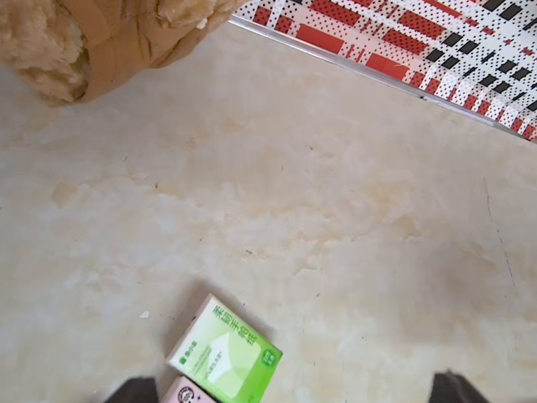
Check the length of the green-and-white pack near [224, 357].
approximately 0.073 metres
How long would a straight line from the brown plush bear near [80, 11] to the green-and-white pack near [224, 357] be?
approximately 0.250 metres
